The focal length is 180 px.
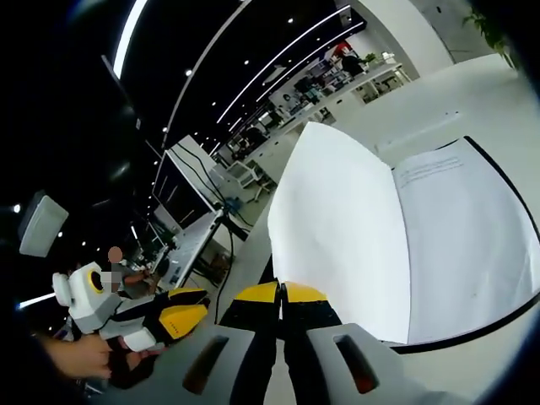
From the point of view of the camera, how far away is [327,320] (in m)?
0.066

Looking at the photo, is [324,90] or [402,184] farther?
[324,90]

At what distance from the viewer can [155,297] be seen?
0.157 meters

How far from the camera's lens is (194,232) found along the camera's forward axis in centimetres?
54.0

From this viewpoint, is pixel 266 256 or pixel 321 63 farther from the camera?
pixel 321 63

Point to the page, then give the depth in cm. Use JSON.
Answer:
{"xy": [337, 229], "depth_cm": 15.3}

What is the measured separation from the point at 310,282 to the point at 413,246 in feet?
0.469

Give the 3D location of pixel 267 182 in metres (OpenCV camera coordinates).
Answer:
(-0.199, -0.449, 3.350)

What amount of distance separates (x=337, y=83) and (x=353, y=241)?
15.284 feet

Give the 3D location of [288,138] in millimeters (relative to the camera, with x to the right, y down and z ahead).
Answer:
(167, -988, 2473)

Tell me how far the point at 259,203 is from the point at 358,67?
12.798 ft

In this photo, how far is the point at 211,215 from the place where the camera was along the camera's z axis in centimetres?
48.9

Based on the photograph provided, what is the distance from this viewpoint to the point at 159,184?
1.806 ft

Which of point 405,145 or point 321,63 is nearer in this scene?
point 405,145

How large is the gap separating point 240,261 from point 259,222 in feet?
0.540

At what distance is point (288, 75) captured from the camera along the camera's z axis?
4.898 m

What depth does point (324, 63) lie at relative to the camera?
353.9 cm

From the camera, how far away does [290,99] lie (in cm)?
519.0
